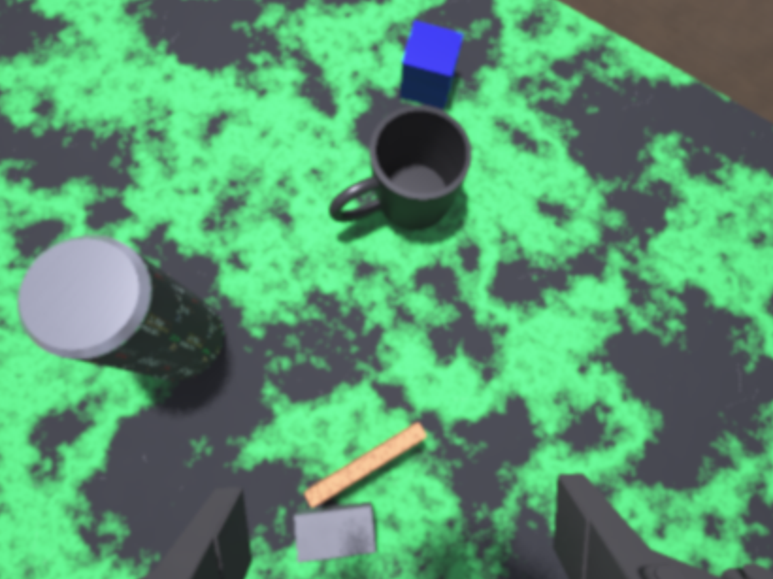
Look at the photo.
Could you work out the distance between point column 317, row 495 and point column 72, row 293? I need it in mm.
178

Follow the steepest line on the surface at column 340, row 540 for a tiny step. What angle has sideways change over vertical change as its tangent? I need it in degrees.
90

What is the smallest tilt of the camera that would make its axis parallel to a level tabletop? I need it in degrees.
73

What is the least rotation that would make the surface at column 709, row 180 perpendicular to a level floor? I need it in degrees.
90

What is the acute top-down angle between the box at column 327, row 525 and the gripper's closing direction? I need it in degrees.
4

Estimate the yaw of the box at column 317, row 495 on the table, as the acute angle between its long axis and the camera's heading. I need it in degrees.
55

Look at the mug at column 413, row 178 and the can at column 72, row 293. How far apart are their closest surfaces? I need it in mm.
109

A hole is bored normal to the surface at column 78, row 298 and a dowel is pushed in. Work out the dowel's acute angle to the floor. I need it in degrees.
90

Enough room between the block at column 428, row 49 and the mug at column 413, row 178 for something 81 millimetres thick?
No

